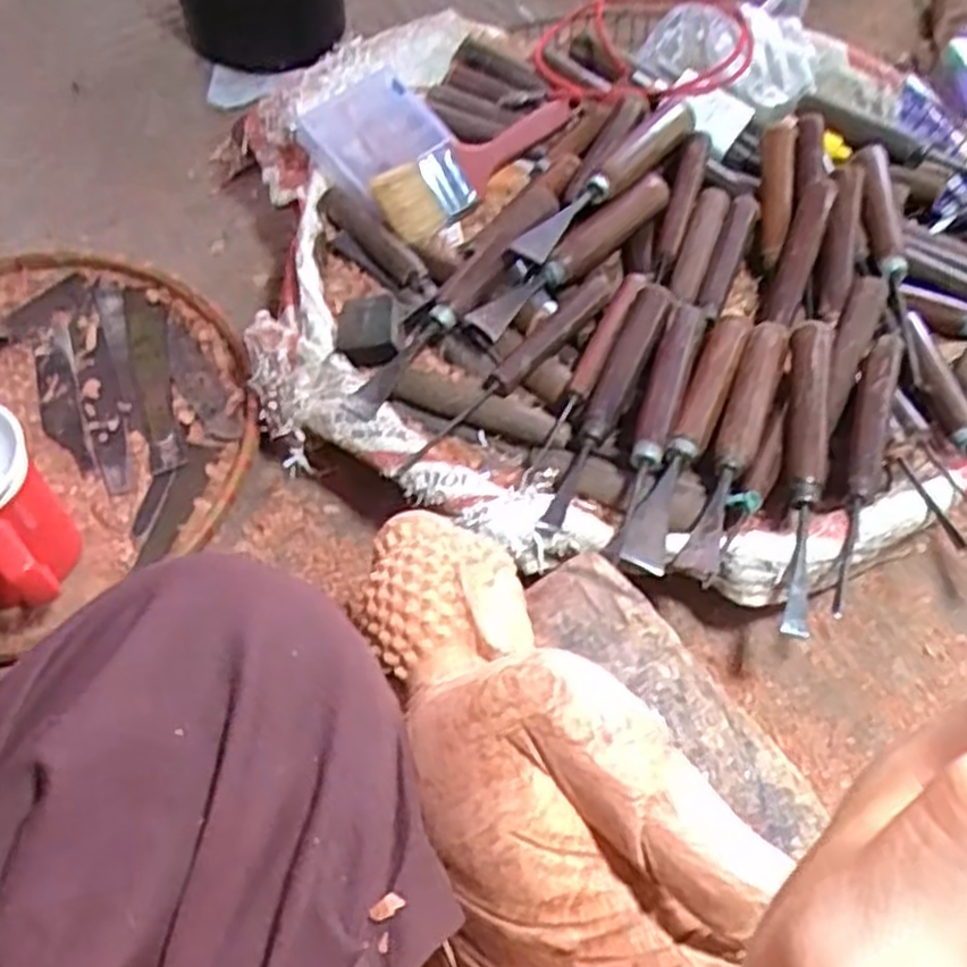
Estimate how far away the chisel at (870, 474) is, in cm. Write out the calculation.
Endpoints: (886, 334), (839, 616)
Real size ≈ 15.7 cm
Apparent size = √((886 − 839)² + (616 − 334)²) = 286 px
Focal length ≈ 880 px
Distance from the camera = focal length × real size ÷ apparent size = 880 × 15.7 ÷ 286 = 48.3 cm
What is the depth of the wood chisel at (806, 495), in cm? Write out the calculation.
Endpoints: (814, 320), (796, 638)
Real size ≈ 17.3 cm
Apparent size = √((814 − 796)² + (638 − 320)²) = 319 px
Distance from the camera = focal length × real size ÷ apparent size = 880 × 17.3 ÷ 319 = 47.7 cm
